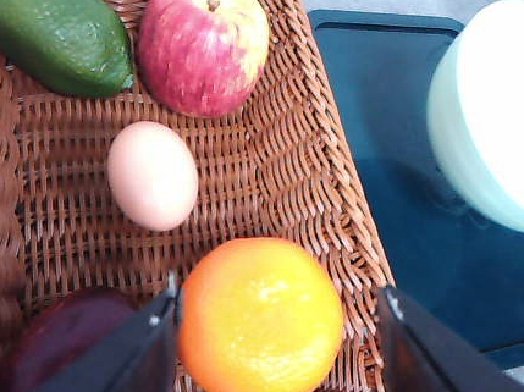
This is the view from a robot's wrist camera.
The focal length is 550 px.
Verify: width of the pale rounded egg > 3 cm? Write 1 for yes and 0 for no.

1

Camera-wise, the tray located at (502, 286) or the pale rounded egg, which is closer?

pale rounded egg

